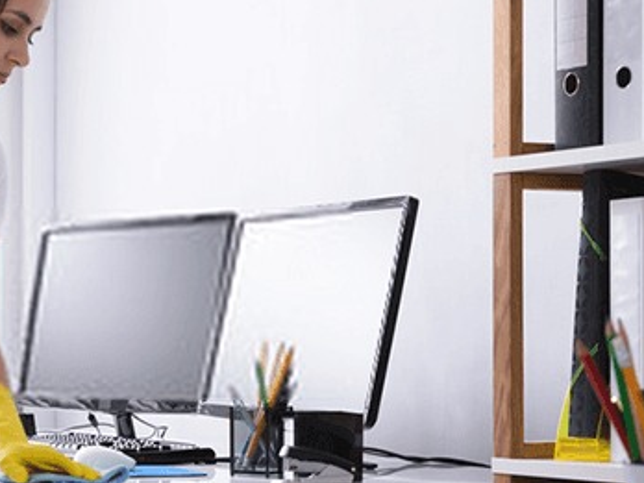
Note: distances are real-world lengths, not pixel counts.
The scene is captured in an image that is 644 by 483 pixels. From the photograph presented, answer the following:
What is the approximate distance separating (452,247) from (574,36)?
0.72 m

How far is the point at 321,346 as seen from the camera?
2.17 metres

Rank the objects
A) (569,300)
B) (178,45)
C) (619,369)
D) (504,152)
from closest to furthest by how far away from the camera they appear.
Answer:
(619,369) < (504,152) < (569,300) < (178,45)

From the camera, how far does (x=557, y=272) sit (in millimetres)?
2142

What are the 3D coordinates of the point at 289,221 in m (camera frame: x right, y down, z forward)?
(-0.05, -0.03, 2.26)

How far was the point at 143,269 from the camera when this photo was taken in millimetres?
2332

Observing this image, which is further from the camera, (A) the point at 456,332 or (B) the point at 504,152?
(A) the point at 456,332

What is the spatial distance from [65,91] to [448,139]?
1485 mm

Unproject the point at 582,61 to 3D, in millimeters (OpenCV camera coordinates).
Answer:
(280, -194, 1624)

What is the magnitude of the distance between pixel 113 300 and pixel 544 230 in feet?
2.32

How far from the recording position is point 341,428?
6.27 ft

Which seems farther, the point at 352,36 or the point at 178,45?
the point at 178,45

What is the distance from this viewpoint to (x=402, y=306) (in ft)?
7.95

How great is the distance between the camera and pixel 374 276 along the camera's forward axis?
2090mm

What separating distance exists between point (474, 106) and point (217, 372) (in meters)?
0.58

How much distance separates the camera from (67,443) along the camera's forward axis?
2265mm

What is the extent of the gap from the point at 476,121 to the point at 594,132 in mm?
666

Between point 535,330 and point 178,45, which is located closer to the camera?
point 535,330

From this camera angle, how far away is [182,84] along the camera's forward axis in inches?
120

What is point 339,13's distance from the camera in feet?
8.47

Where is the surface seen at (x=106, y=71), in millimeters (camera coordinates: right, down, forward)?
(-500, -396, 3347)

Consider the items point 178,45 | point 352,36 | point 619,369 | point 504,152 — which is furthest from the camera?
point 178,45

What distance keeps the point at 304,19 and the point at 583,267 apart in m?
1.13
